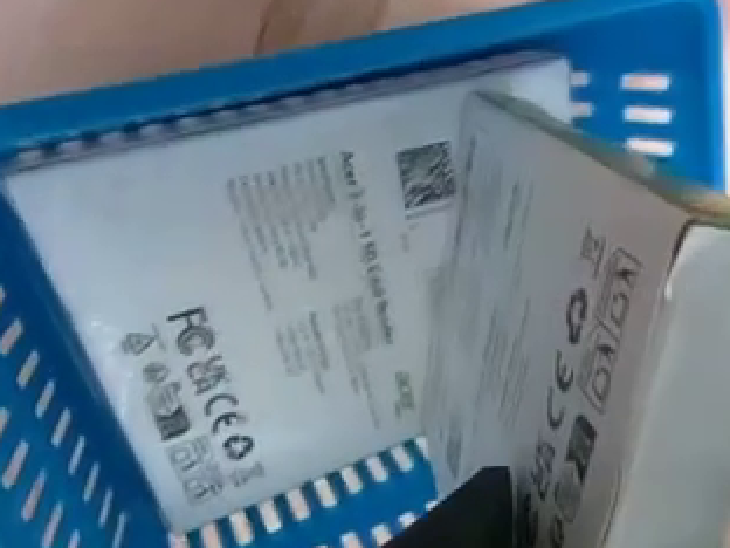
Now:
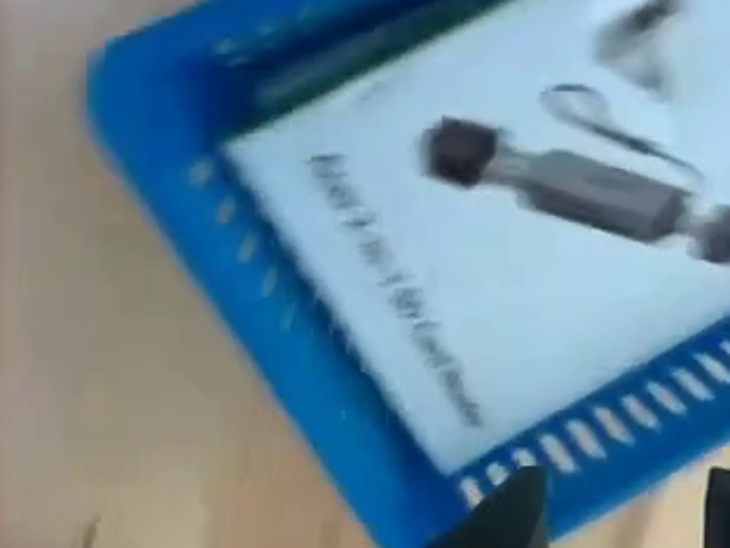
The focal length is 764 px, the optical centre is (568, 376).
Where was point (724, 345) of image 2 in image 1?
hidden
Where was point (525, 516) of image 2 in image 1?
on the gripper
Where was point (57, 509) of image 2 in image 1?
out of view
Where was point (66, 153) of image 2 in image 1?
out of view
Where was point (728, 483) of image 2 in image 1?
on the gripper
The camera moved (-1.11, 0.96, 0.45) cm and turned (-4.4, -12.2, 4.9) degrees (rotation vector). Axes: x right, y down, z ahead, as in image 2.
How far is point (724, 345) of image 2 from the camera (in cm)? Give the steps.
Same point in image 1: hidden, so can't triangulate
Depth ≈ 17.9 cm
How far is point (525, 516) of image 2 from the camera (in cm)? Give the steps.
Same point in image 1: it moves with the camera, so can't triangulate
Depth ≈ 8.7 cm
